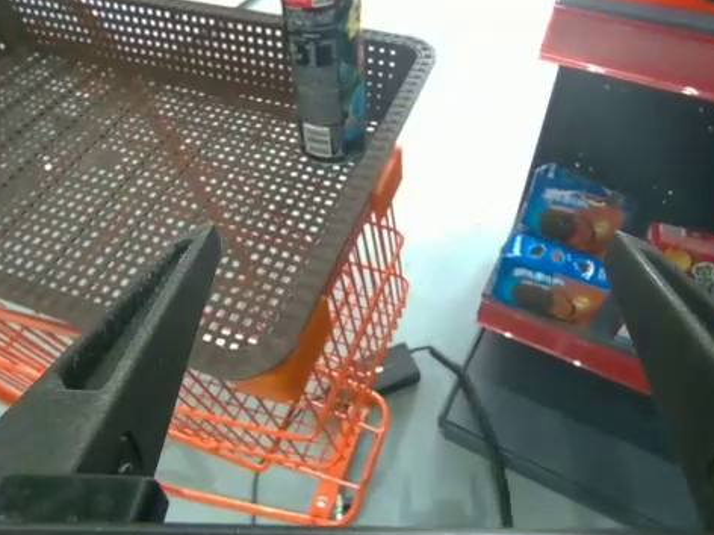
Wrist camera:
depth check: the spot at (34, 41) beyond the spot at (332, 259)? Return a boolean.
True

What distance separates the spot at (64, 124) from the camera (metres)? Reply in plain English.
The camera is separated from the spot at (64, 124) by 0.522 m.

Is the spot at (58, 92) more than 0.3 m from where the picture was taken? Return a boolean.
True

Does the gap between the lens and the spot at (108, 136) exceed 0.4 m? Return a boolean.
True

